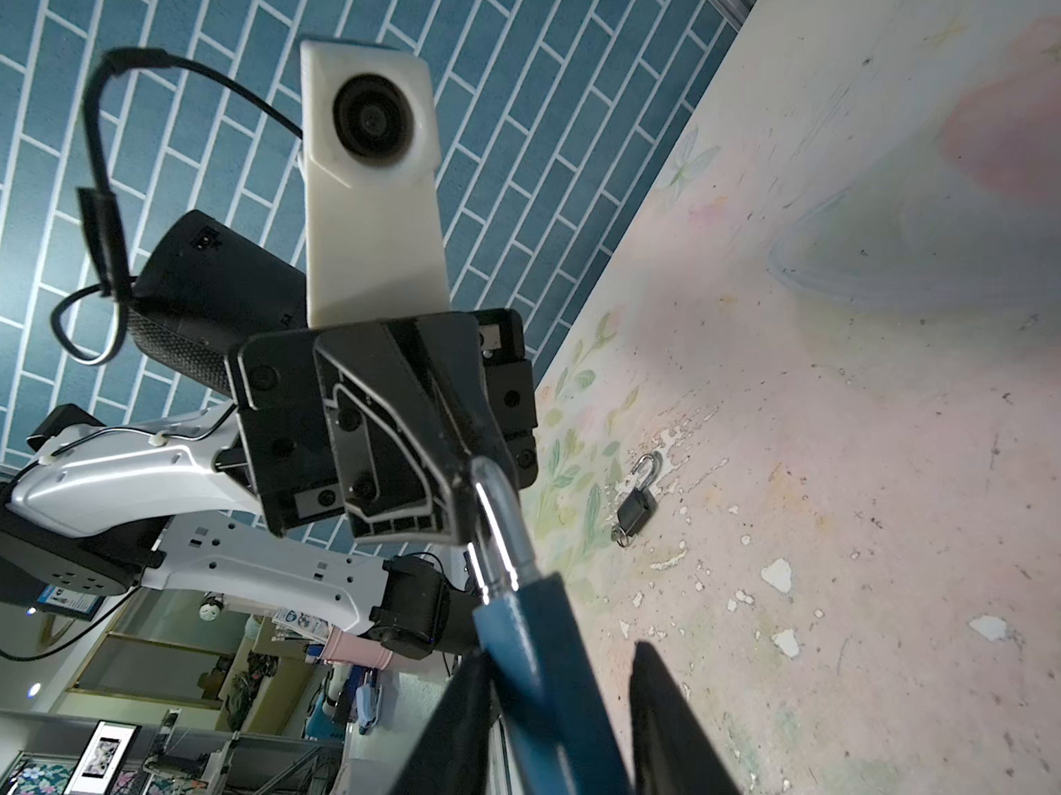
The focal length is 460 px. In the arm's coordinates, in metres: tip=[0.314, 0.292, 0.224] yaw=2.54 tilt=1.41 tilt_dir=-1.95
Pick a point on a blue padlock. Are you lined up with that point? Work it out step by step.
Blue padlock: pixel (545, 657)
Going straight down, the gripper lands at: (996, 791)
Error right in the picture: about 0.016 m (as if seen from straight overhead; perspective puts the point's pixel left of the landing spot)
Error up in the picture: about -0.006 m (as if seen from straight overhead; perspective puts the point's pixel above the landing spot)
Picture right, in the arm's axes = (cos(yaw), sin(yaw)) = (cos(2.54), sin(2.54)) = (-0.824, 0.566)
Picture up, in the arm's axes = (-sin(yaw), cos(yaw)) = (-0.566, -0.824)
Move = error right * picture right + error up * picture up = 0.016 * (-0.824, 0.566) + (-0.006) * (-0.566, -0.824) = (-0.010, 0.014) m
Goal = tip + move = (0.314, 0.292) + (-0.010, 0.014) = (0.304, 0.306) m
Length of the move = sqrt((-0.010)^2 + 0.014^2) = 0.017 m
Lined up (within 0.02 m)? 0.017 < 0.02, so yes
